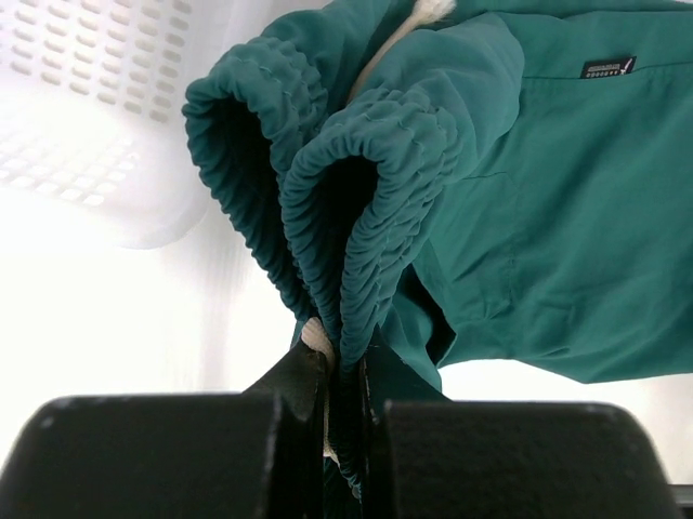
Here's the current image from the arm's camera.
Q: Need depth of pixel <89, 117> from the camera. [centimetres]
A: 26.6cm.
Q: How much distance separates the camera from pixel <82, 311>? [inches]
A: 12.5in.
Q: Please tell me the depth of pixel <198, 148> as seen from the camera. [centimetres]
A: 10.5cm.
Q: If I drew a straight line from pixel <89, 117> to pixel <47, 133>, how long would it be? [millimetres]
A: 31mm.
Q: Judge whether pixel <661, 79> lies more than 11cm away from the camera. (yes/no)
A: Yes.
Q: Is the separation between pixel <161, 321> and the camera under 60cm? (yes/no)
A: Yes.
